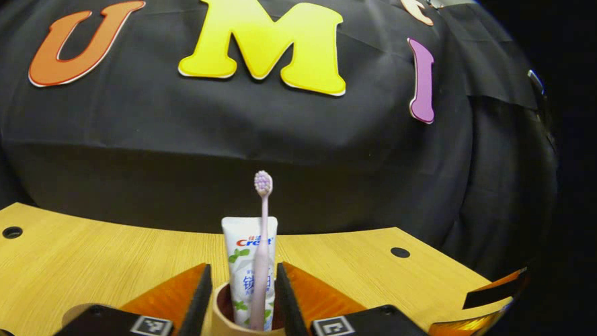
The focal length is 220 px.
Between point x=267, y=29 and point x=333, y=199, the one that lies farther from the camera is point x=333, y=199.
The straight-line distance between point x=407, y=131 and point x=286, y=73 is 351 mm.
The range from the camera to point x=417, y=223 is 644 mm.
